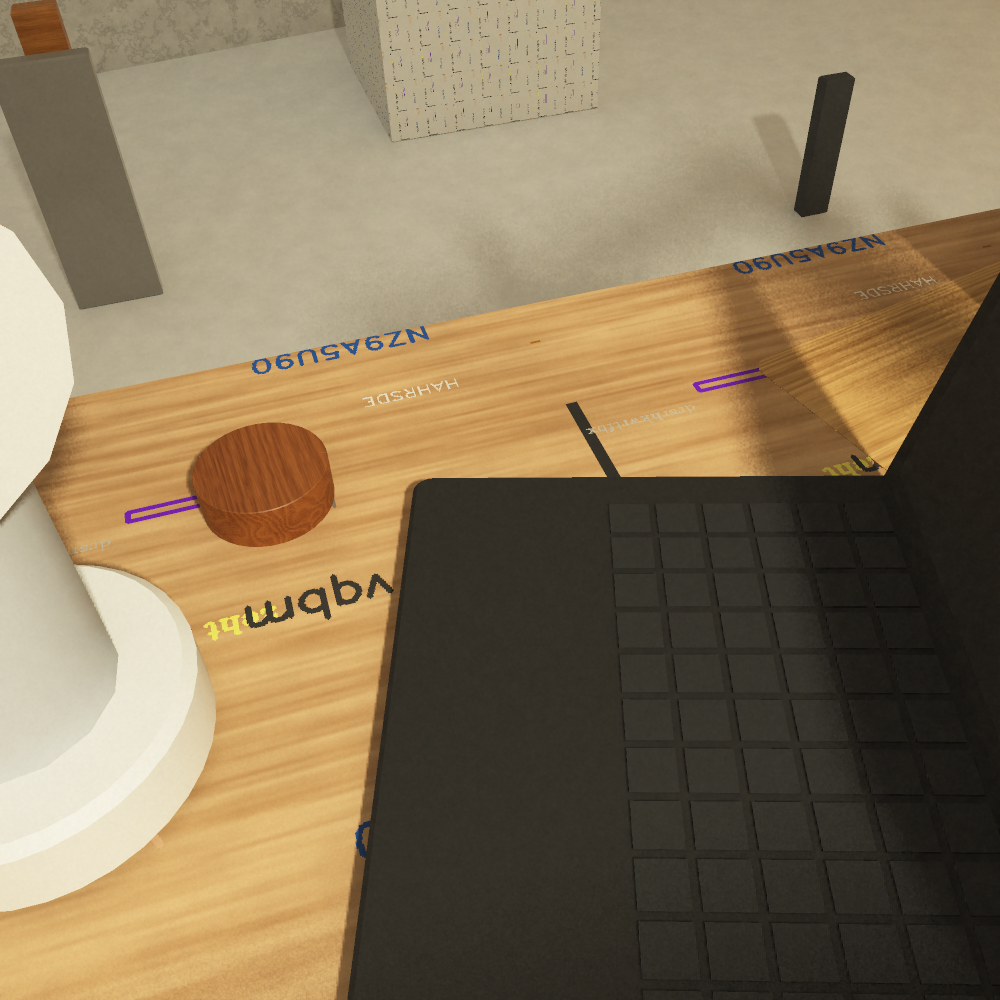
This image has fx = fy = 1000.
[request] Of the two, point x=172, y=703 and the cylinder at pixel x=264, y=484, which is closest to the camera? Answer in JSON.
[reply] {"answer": "point x=172, y=703"}
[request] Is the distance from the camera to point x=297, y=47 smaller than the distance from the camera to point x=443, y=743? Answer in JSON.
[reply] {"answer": false}
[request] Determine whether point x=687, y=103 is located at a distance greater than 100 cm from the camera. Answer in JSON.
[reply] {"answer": true}
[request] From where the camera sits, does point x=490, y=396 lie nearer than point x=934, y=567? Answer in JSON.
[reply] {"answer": false}
